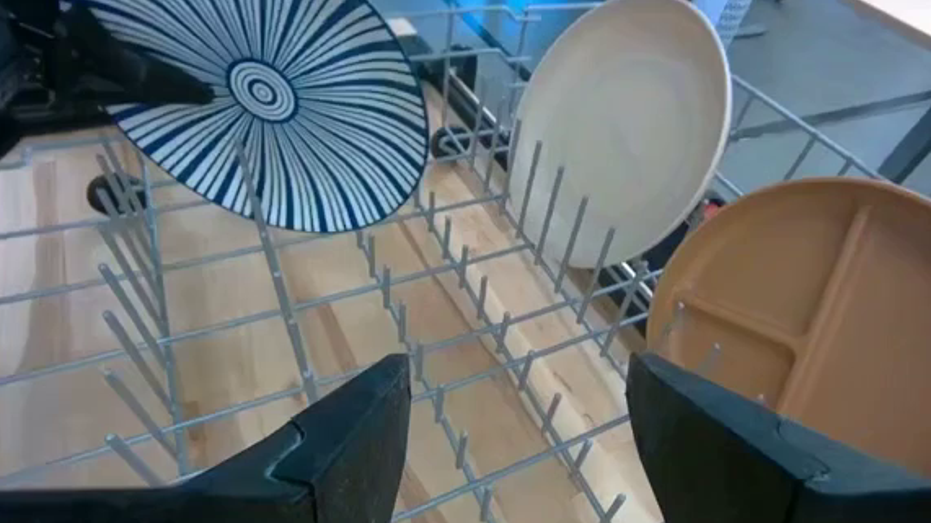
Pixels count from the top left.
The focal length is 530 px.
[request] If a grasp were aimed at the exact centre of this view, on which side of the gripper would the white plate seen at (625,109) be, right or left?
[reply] right
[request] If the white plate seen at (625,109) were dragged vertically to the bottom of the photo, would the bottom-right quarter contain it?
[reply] yes
